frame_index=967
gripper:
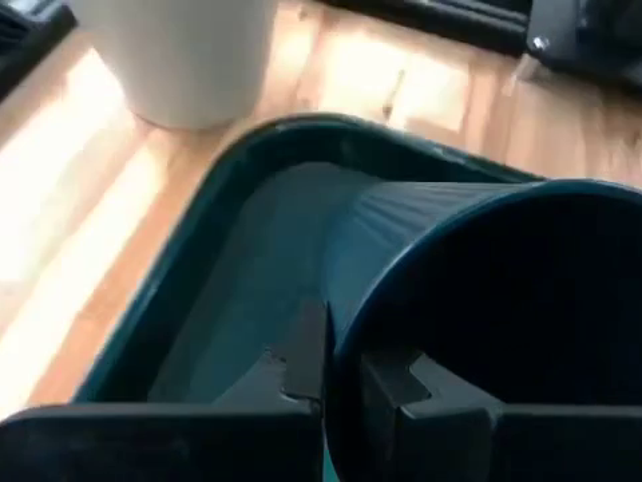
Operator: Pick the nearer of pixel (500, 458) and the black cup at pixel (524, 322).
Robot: Pixel (500, 458) is the nearer one.
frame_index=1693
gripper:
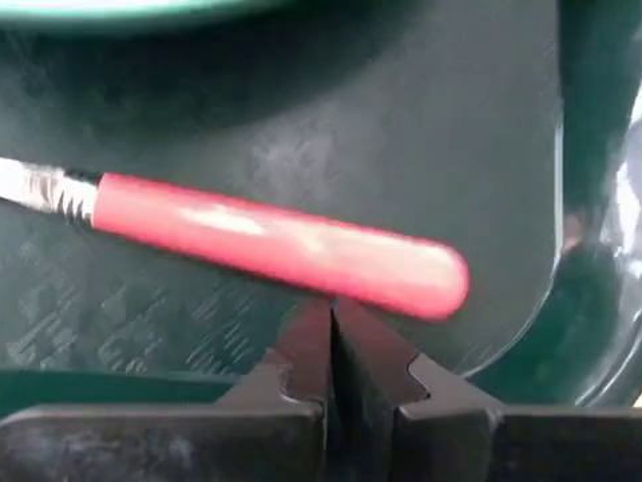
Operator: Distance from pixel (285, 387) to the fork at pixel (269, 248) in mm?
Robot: The distance is about 45 mm.
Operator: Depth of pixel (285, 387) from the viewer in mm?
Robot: 62 mm, roughly.
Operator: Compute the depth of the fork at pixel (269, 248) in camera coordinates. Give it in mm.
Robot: The depth is 103 mm.
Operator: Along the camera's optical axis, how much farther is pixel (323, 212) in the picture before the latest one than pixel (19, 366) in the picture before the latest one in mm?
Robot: Just about 51 mm.
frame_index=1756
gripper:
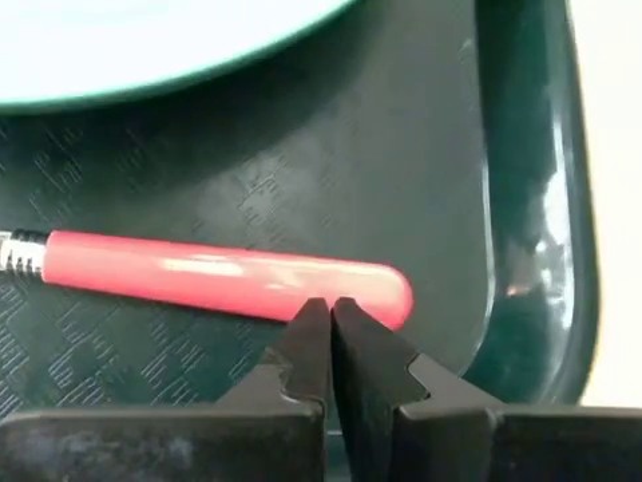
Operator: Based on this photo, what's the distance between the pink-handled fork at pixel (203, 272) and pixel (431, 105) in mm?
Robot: They're about 90 mm apart.
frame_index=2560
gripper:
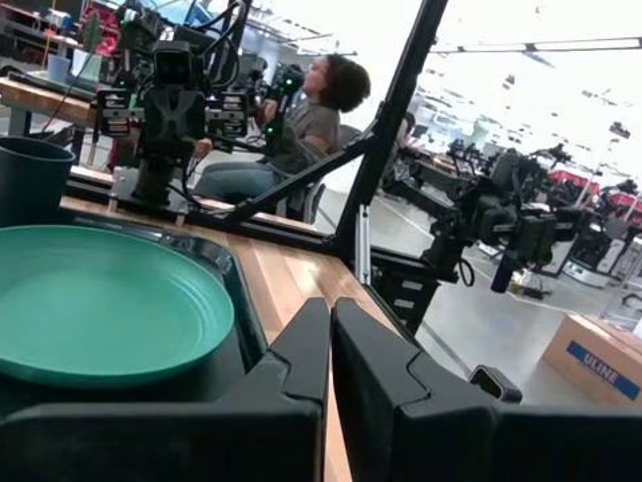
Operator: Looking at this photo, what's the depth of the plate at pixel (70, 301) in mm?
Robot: The depth is 383 mm.
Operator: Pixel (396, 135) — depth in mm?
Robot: That's 775 mm.
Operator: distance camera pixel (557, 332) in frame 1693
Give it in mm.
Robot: Depth: 119 mm.
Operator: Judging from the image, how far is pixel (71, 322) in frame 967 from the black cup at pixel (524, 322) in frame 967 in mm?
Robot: roughly 193 mm
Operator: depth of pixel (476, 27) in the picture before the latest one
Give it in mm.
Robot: It's roughly 150 mm from the lens.
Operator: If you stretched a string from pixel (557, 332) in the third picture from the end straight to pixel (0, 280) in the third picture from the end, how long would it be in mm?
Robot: Close to 144 mm.
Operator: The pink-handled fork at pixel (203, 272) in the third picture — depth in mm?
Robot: 108 mm or so.
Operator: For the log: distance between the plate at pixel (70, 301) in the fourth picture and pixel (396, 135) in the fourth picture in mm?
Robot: That's roughly 586 mm.
